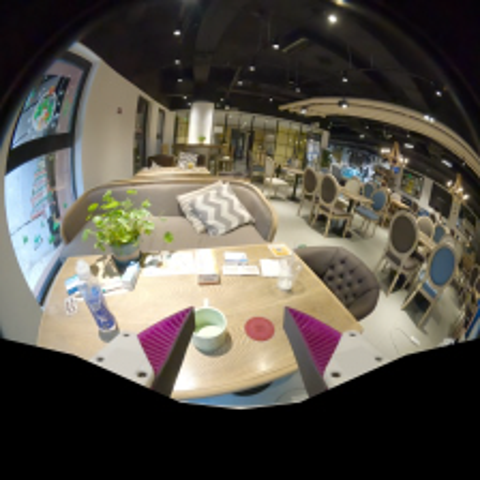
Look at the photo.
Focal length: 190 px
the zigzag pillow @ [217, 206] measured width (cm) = 35.2
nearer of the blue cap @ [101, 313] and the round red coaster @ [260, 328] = blue cap
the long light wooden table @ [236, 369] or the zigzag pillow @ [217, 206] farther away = zigzag pillow
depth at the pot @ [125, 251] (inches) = 25.0
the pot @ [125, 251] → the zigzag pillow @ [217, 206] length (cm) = 95.1
